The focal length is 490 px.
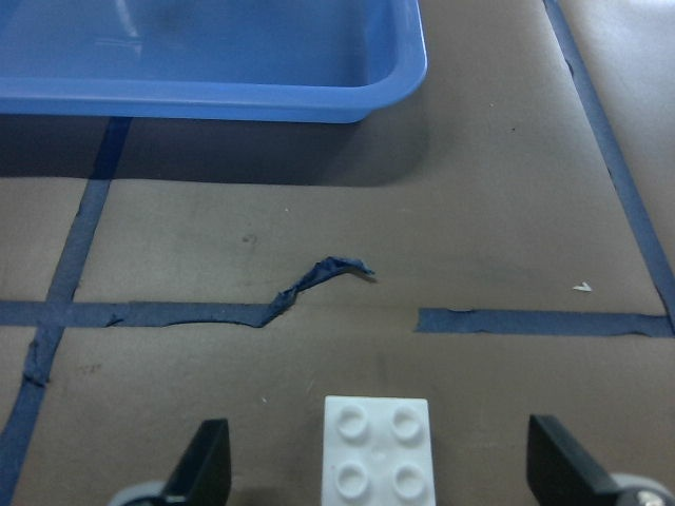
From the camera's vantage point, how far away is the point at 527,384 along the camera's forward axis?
6.97 inches

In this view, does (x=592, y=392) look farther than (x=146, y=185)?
No

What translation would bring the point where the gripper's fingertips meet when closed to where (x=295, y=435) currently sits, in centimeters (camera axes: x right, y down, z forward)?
(-2.6, 0.3, 0.4)

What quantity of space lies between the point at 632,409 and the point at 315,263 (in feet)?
0.419

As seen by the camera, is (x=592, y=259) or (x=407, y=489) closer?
(x=407, y=489)

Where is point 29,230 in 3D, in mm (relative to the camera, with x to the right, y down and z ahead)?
(-127, -9, 200)

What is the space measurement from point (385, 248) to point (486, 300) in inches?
1.79

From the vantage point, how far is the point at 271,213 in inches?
8.31

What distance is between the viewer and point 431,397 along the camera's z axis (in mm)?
173

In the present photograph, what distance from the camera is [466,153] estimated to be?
23.6cm

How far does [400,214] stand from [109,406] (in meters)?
0.134

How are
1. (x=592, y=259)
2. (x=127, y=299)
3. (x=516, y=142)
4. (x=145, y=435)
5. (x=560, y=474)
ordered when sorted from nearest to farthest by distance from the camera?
1. (x=560, y=474)
2. (x=145, y=435)
3. (x=127, y=299)
4. (x=592, y=259)
5. (x=516, y=142)

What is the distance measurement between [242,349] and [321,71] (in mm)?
158

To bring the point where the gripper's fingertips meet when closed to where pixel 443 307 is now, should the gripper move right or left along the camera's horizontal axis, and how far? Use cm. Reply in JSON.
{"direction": "right", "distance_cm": 2.9}

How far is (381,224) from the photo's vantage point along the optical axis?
211 mm

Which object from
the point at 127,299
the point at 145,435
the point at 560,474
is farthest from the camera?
the point at 127,299

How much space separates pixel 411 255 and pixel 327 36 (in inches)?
5.89

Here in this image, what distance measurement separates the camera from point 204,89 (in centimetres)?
20.2

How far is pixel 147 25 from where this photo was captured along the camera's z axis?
27.6cm

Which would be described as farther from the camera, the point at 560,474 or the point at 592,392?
the point at 592,392

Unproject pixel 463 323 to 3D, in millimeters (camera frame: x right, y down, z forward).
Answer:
(48, 27, 189)

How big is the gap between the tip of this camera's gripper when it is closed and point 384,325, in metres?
0.040

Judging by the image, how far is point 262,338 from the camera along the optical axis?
0.181 m

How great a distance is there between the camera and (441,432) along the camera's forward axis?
0.547 feet

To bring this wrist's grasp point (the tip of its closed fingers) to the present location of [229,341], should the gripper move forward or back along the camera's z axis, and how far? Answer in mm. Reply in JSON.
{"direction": "forward", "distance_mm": 20}

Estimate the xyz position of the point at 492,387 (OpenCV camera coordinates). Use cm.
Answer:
(5.5, 4.8, 17.6)

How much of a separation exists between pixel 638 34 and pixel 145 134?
0.967 ft
